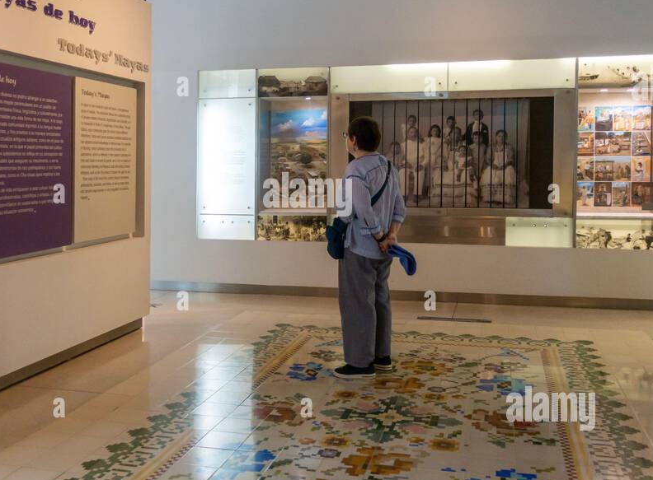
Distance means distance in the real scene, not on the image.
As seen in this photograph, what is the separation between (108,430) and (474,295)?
5642 mm

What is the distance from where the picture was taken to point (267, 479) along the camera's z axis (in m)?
3.95

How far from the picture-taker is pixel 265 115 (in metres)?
10.00

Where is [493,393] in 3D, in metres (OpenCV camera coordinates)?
(1.13, 1.05, 5.56)

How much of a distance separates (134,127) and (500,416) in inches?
165

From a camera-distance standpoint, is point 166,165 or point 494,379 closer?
point 494,379

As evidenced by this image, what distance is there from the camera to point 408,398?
5398 mm

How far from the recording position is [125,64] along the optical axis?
23.1 ft

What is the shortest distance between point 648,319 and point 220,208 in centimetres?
511

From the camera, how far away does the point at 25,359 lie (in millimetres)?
5728

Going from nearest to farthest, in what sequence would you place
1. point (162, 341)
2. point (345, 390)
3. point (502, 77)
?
point (345, 390)
point (162, 341)
point (502, 77)

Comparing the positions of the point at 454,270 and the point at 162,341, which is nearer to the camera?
the point at 162,341

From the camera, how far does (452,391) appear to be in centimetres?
559

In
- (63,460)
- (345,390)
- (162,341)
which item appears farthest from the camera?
(162,341)

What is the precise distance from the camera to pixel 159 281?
10372 mm

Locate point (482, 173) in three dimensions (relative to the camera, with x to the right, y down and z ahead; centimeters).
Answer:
(181, -78, 947)

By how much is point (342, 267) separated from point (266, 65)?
15.2 feet

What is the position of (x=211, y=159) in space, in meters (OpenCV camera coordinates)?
(-1.45, -1.02, 10.16)

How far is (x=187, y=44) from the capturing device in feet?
32.9

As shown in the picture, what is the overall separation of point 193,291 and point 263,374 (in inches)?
174

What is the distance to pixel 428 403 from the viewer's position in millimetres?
5304

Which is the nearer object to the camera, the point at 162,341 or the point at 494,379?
the point at 494,379

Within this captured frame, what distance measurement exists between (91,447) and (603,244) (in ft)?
21.6
